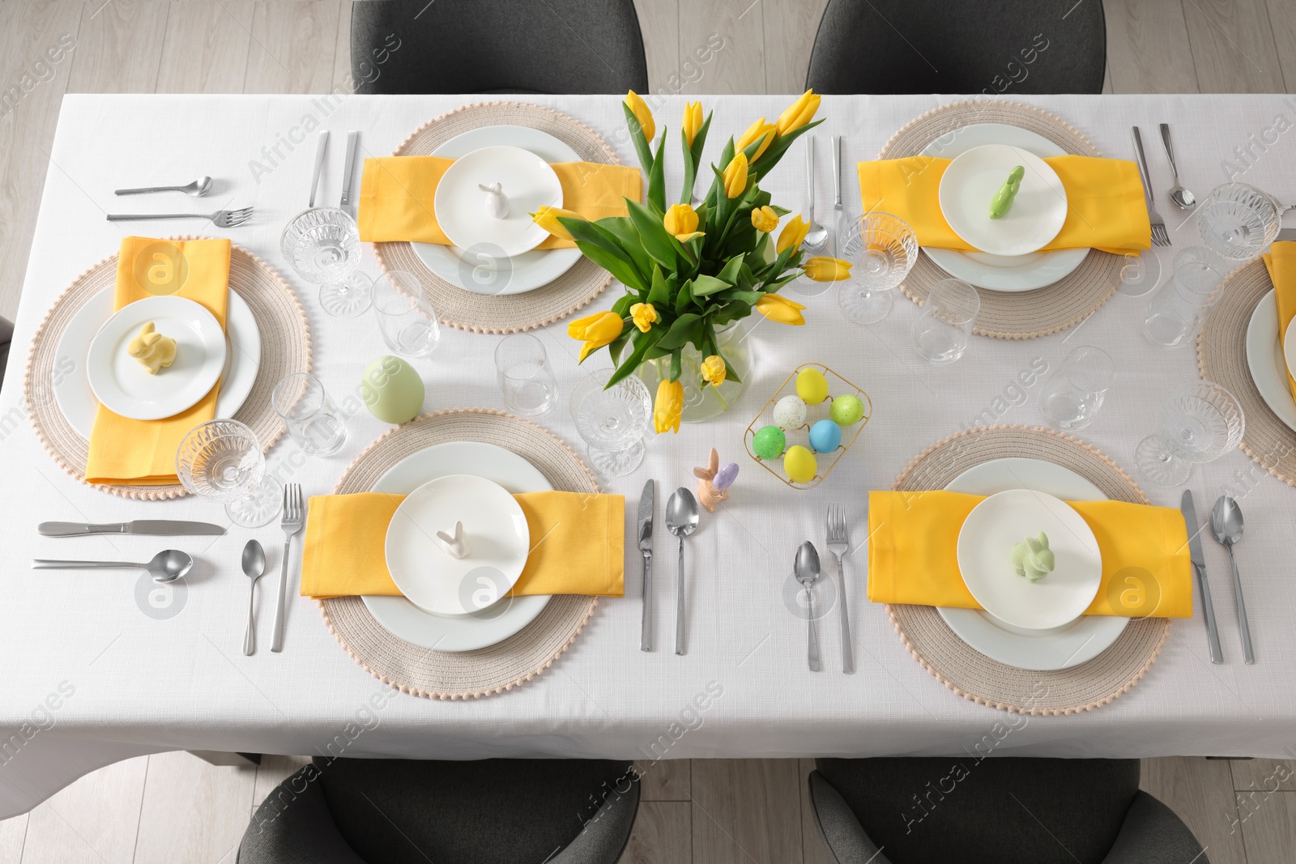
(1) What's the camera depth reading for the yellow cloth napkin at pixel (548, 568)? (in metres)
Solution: About 1.29 metres
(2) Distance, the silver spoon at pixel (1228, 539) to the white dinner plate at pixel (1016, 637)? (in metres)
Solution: About 0.30 metres
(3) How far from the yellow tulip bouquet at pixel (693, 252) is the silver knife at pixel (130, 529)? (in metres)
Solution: About 0.79 metres
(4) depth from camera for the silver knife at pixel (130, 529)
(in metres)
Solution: About 1.32 metres
